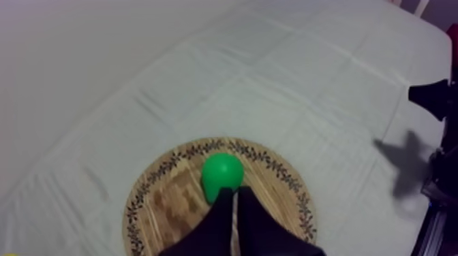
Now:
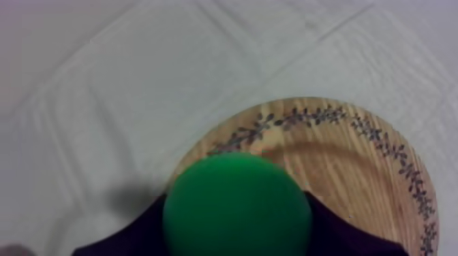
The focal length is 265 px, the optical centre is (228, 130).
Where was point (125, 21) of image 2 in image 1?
[95, 120]
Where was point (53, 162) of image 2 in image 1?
[58, 211]
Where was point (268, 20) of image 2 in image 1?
[180, 105]
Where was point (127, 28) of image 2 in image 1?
[97, 124]
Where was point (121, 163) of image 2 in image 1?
[103, 202]
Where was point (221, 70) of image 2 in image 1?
[155, 140]
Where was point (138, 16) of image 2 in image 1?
[102, 116]
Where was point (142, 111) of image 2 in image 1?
[112, 171]
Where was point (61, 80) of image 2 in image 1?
[58, 160]
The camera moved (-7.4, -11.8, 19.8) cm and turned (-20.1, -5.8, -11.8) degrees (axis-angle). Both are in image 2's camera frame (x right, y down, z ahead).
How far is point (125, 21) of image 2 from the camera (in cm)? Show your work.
In image 1: (95, 120)
Lens distortion: too large to triangulate
Depth ≈ 35.9 cm
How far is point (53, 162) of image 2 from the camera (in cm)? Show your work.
In image 1: (58, 211)
Lens distortion: too large to triangulate
Depth ≈ 31.7 cm
